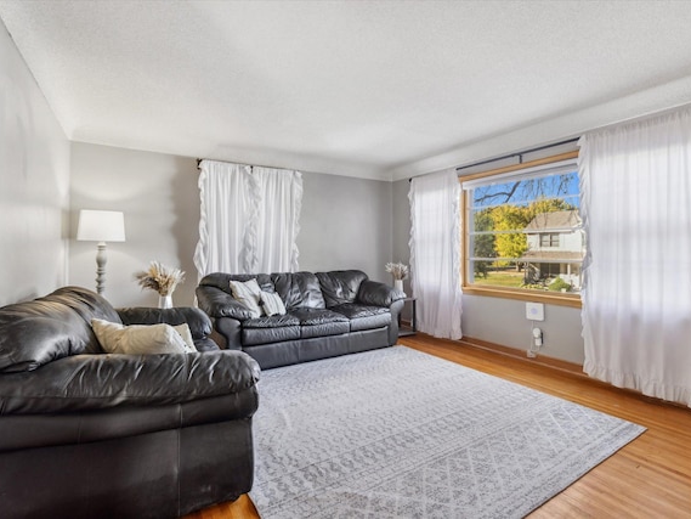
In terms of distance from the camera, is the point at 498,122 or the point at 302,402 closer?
the point at 302,402

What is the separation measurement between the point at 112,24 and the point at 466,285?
4.30 meters

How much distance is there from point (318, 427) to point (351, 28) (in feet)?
8.14

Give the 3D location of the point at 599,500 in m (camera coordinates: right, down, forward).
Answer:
(1.20, 1.13, 1.73)

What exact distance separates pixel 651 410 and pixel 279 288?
11.9 feet

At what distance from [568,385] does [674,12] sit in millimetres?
2738

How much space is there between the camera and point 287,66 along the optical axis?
8.39ft

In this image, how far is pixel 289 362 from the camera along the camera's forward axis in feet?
12.3

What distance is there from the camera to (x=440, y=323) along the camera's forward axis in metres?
4.85

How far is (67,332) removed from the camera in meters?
1.60

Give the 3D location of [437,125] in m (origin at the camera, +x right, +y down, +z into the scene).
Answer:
(0.95, -1.38, 3.79)

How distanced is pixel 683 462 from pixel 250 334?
3213 millimetres

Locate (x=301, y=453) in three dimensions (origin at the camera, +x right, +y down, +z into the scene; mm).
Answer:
(-251, 1116, 2110)

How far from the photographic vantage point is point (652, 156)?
294 centimetres

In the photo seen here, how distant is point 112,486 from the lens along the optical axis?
1.47m

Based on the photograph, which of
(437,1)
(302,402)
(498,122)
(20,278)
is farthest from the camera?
(498,122)

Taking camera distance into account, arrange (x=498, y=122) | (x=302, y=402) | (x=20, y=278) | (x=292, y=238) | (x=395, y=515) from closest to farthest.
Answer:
(x=395, y=515), (x=20, y=278), (x=302, y=402), (x=498, y=122), (x=292, y=238)

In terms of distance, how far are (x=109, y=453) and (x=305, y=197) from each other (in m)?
4.14

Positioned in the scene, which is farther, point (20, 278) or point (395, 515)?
point (20, 278)

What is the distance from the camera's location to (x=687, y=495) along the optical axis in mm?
1769

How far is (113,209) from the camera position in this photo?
409 cm

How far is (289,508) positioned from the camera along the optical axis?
1.65 m

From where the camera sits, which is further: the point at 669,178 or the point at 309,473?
the point at 669,178
